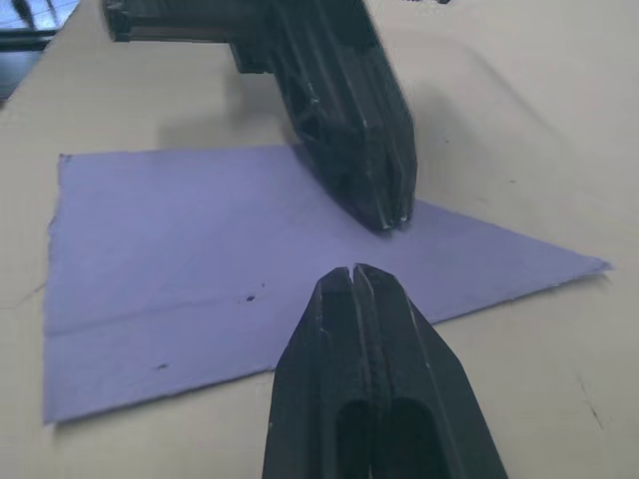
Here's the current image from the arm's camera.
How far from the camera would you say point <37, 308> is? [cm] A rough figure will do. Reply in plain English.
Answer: The range from the camera to point <37, 308> is 9cm.
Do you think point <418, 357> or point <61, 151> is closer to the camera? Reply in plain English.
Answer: Comparing how far point <418, 357> and point <61, 151> are from the camera, the nearer is point <418, 357>.
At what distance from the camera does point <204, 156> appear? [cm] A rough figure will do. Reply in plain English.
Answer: In camera coordinates, point <204, 156> has a depth of 13cm.
